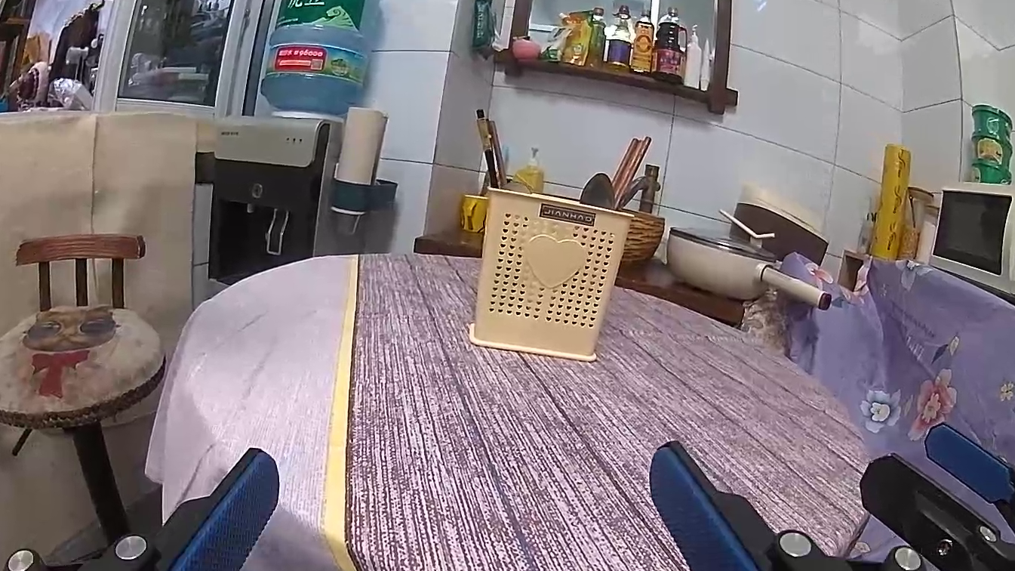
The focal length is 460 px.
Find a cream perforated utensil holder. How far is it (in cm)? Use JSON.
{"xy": [546, 275], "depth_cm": 43.2}
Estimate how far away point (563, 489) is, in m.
0.252
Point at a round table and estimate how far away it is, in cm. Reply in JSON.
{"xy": [524, 458], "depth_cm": 28.0}
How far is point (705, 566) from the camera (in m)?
0.076
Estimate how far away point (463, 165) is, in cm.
129.3
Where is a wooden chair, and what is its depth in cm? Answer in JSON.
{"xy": [75, 360], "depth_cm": 44.5}
